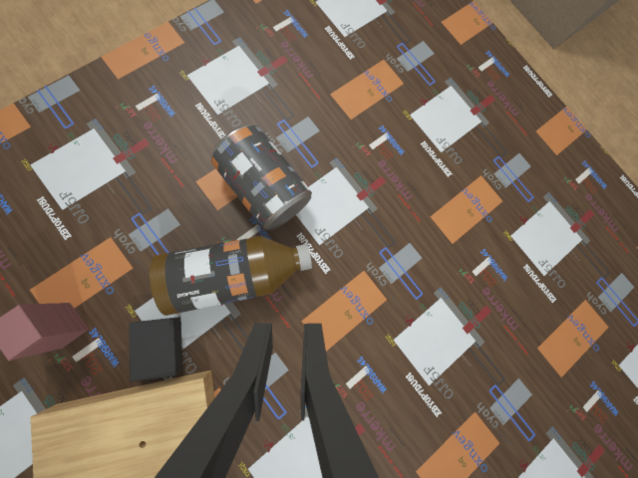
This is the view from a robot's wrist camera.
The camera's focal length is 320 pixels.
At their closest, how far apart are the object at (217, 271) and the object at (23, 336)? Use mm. 98 mm
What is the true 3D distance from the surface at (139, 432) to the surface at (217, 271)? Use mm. 183 mm
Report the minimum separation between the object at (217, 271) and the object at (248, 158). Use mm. 9 mm
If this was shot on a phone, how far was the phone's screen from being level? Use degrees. 12 deg
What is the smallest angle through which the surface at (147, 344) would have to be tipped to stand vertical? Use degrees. 90 deg
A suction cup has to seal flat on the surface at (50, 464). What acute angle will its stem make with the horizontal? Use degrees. 90 deg
